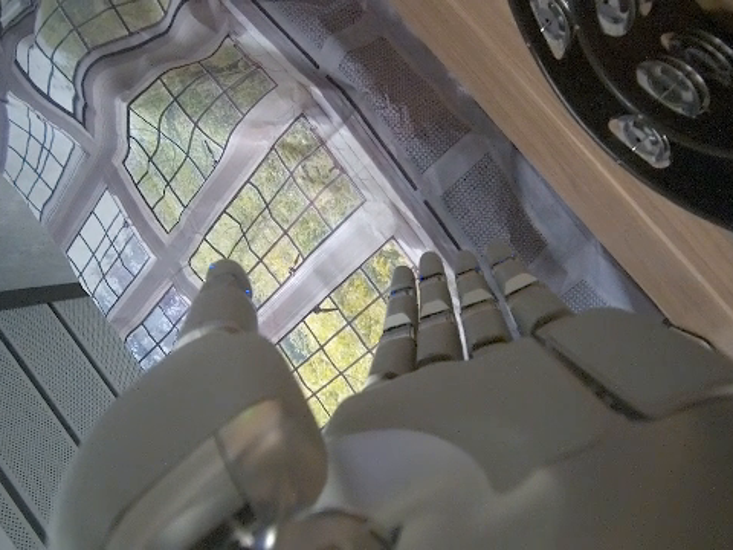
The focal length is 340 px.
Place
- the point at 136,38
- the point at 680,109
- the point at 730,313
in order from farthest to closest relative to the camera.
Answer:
the point at 136,38 > the point at 730,313 > the point at 680,109

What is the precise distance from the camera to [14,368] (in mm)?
1182

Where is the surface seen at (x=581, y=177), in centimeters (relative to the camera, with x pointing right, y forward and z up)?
(25.9, 40.2, 10.7)

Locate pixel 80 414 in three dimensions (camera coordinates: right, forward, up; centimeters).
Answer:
(-102.5, 124.5, -46.2)

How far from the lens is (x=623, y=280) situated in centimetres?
49.7

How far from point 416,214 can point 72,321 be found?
5.191ft

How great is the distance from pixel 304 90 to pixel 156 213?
0.366 meters

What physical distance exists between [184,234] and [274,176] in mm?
225

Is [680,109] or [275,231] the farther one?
[275,231]

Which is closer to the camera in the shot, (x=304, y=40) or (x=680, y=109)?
(x=680, y=109)

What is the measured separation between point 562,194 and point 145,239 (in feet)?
2.459

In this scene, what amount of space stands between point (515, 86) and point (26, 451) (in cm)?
155.7

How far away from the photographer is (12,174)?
2.678 ft

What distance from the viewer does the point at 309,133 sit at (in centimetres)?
53.8

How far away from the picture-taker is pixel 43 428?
1.139m

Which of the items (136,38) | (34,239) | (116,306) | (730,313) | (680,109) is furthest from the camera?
(34,239)

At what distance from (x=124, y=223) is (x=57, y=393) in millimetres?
938

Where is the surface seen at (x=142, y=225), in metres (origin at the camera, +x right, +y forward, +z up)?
(-0.437, 0.685, 0.088)

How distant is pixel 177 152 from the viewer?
2.036 ft

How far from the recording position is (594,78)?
207mm

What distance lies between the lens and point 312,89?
539 millimetres

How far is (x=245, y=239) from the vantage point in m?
0.601

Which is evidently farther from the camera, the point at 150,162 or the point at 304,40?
the point at 150,162
